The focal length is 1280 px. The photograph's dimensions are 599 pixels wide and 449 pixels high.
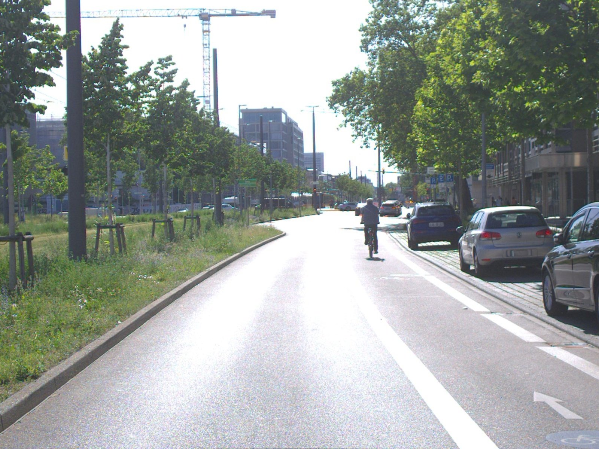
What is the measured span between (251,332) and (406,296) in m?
6.87

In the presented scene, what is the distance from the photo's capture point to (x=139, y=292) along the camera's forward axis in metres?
19.4

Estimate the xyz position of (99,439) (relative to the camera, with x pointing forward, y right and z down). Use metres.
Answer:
(8.55, -1.33, 1.42)

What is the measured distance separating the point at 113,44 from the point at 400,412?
21.5m

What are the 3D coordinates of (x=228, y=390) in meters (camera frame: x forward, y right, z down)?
(10.89, -0.60, 1.40)

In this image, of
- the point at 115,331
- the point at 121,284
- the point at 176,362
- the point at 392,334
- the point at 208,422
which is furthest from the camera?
the point at 121,284

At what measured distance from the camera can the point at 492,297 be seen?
22.4 meters

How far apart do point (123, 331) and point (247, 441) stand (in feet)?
20.2

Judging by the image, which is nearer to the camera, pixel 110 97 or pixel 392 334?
pixel 392 334

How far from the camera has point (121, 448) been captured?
8063 mm

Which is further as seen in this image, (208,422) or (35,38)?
(35,38)

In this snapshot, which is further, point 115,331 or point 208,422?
point 115,331

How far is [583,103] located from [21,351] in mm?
18753

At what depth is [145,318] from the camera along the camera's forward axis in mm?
16207

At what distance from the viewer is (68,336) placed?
544 inches

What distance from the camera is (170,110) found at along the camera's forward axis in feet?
134

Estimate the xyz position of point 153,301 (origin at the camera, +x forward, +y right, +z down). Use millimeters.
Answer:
(19111, -2180, 1145)

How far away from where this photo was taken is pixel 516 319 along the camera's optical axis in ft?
60.1

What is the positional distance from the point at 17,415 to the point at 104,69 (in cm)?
2229

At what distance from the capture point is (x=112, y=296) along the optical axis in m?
18.6

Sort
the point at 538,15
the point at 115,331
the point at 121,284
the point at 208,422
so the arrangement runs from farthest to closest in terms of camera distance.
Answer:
the point at 538,15
the point at 121,284
the point at 115,331
the point at 208,422

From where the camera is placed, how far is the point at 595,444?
855cm

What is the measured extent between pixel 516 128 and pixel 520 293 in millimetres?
18848
